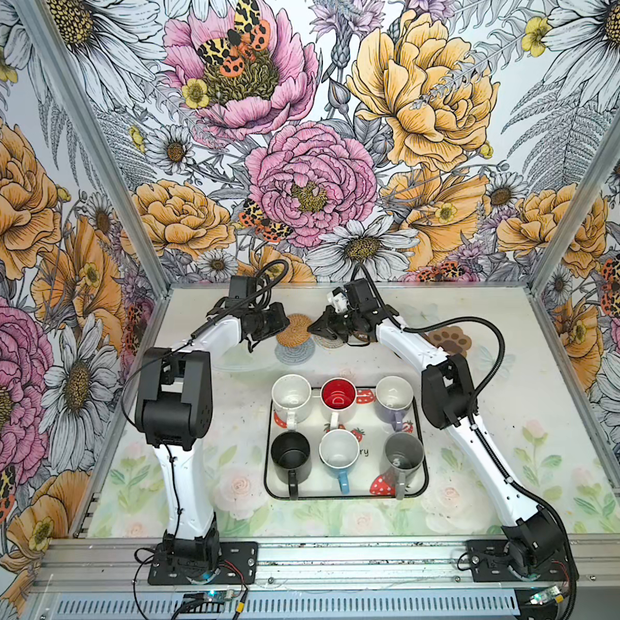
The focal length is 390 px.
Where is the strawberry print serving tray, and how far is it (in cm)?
(362, 456), 89.2 cm
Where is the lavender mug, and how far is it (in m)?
(393, 397), 0.969 m
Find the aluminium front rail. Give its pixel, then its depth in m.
(59, 565), 0.767 m
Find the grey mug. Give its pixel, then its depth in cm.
(404, 452), 85.1 cm
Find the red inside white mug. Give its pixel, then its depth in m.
(338, 395), 0.965 m
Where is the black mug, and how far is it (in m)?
(290, 454), 0.875 m
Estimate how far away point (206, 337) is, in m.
0.648
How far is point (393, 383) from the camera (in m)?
0.918
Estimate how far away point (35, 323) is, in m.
0.745
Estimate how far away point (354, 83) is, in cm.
85.4
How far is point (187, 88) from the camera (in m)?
0.857
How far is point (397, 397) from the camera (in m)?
0.969
